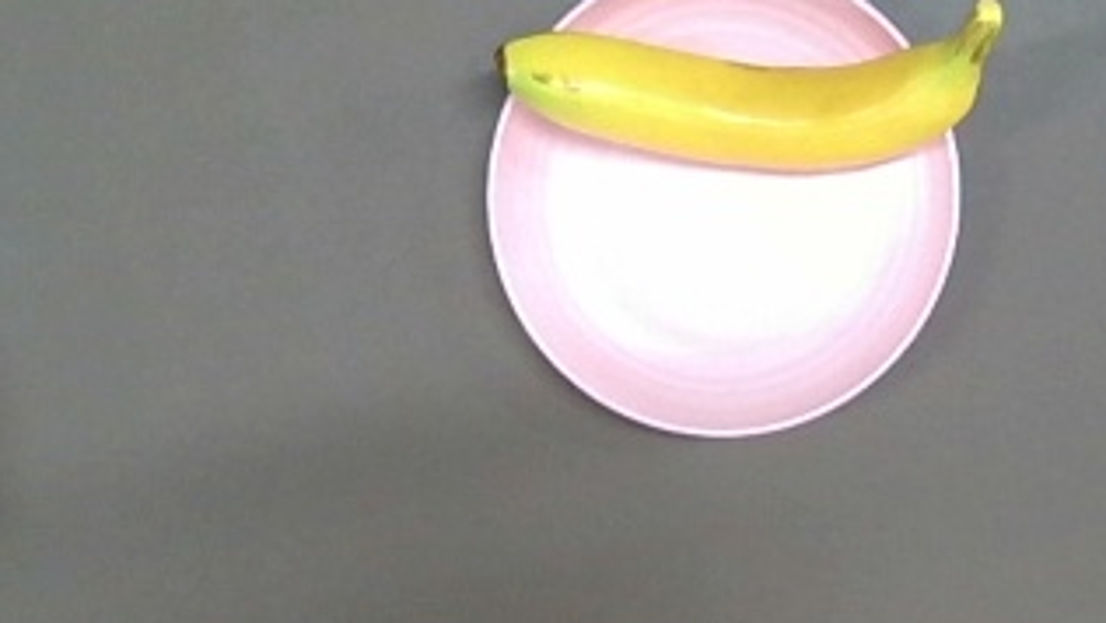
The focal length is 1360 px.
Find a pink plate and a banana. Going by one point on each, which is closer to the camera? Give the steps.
Pink plate: pixel (712, 299), depth ≈ 59.1 cm
Banana: pixel (635, 96), depth ≈ 53.2 cm
Depths: 53.2 < 59.1
Closer: banana
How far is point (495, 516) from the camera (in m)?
0.621
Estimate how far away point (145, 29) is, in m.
0.566
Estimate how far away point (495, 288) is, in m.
0.596
